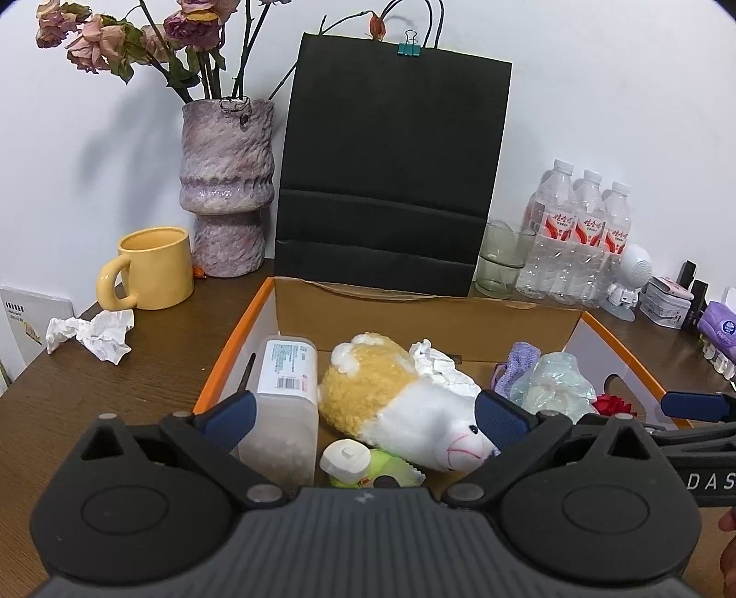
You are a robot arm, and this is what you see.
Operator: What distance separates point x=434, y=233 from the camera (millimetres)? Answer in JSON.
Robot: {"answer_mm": 405}
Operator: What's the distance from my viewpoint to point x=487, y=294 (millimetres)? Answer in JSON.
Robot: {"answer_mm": 500}
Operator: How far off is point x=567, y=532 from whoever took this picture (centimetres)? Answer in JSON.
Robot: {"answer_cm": 4.2}
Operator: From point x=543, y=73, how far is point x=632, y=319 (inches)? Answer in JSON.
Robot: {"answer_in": 17.9}
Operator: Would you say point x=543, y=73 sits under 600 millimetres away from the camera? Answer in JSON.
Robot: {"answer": true}
